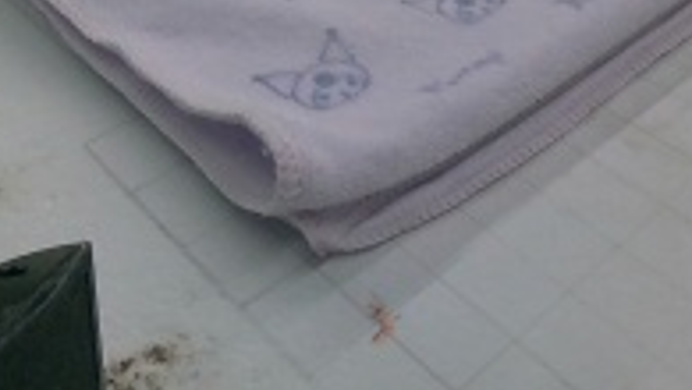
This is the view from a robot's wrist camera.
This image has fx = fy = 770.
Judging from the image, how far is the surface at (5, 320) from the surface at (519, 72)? 16.1 centimeters
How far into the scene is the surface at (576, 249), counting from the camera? 18.7 centimeters
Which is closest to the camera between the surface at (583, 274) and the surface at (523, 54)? The surface at (583, 274)
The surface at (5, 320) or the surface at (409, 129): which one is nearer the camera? The surface at (5, 320)
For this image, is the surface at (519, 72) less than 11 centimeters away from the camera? No
